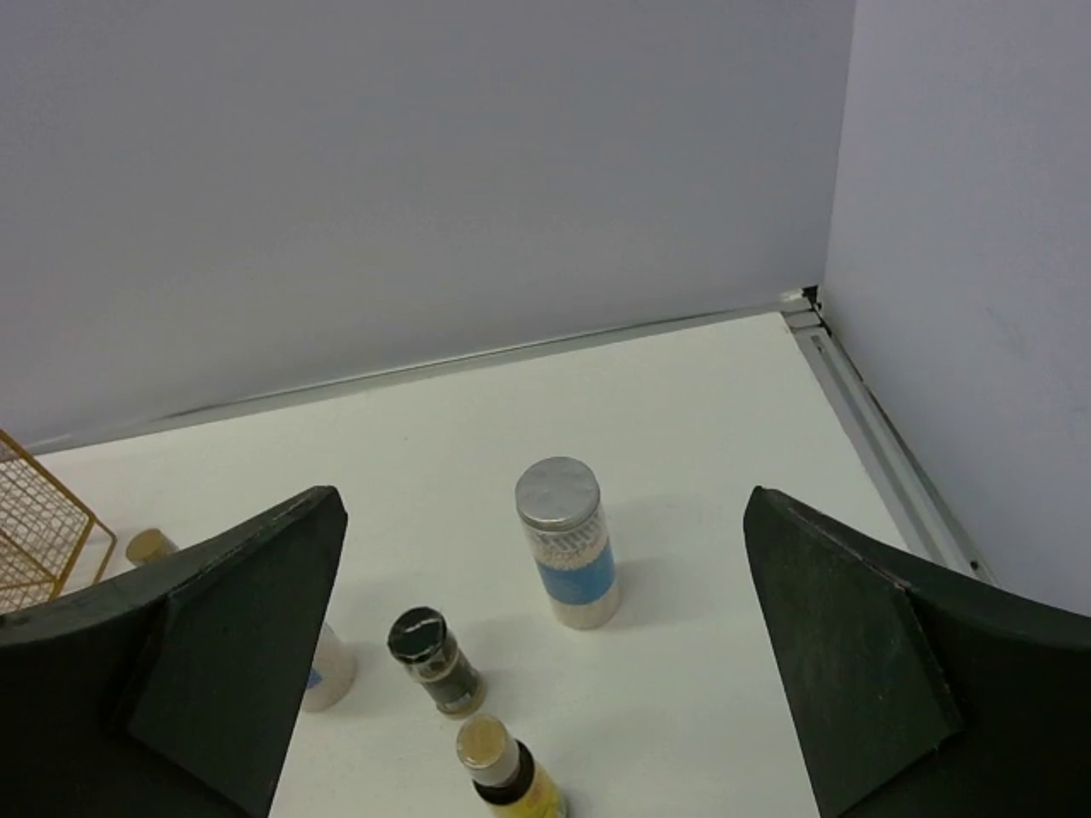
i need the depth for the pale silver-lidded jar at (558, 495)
Maybe 450 mm.

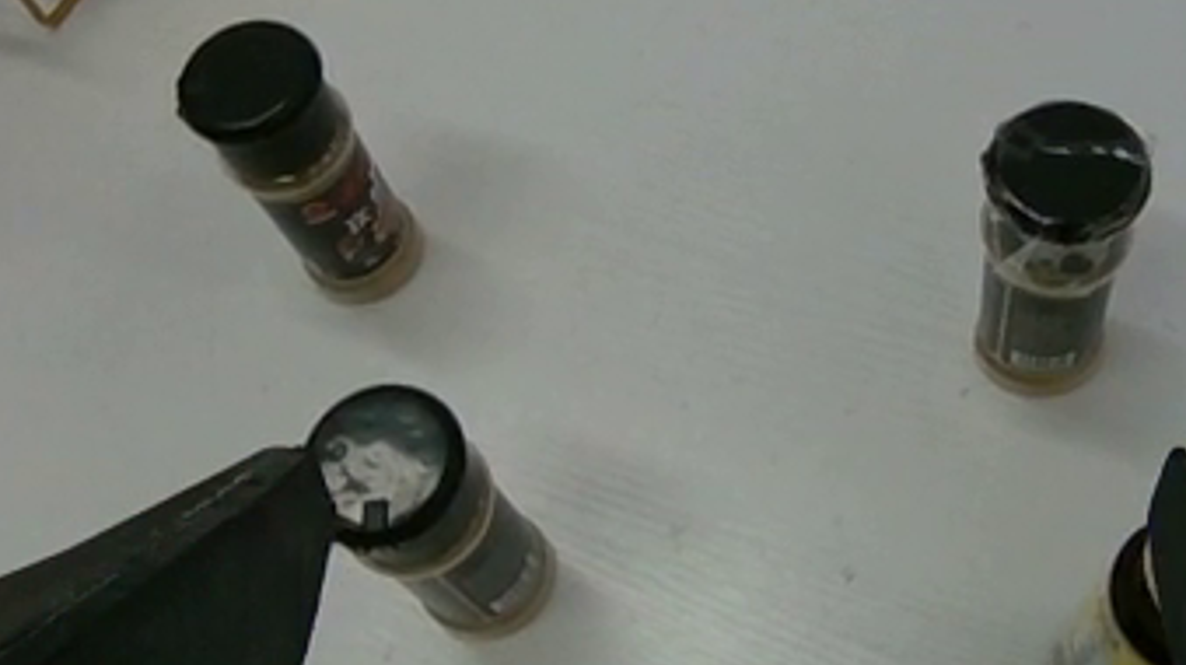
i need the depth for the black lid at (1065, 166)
Maybe 339 mm.

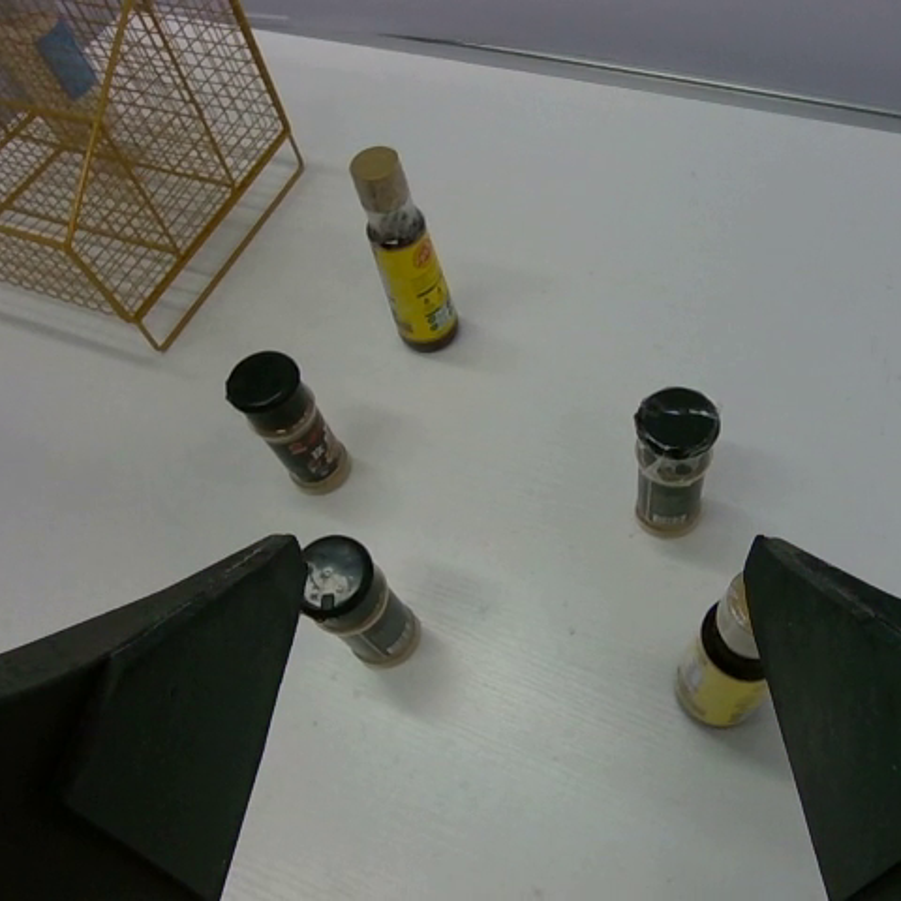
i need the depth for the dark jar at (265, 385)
Maybe 398 mm.

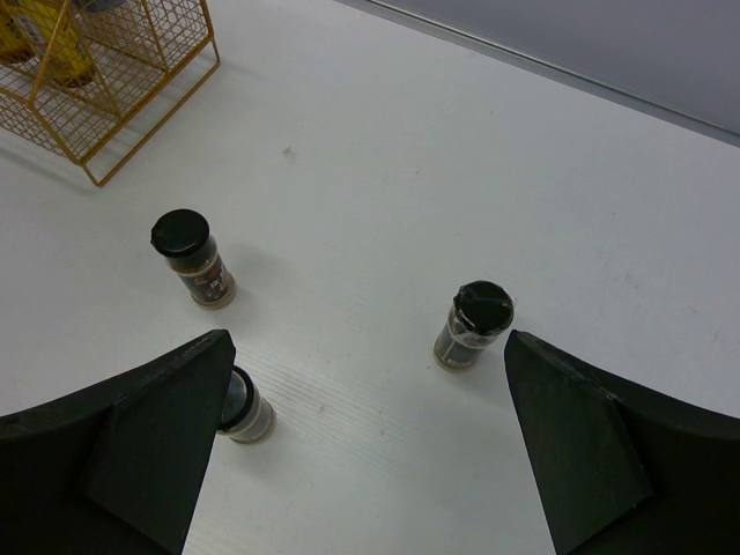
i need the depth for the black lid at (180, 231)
Maybe 326 mm.

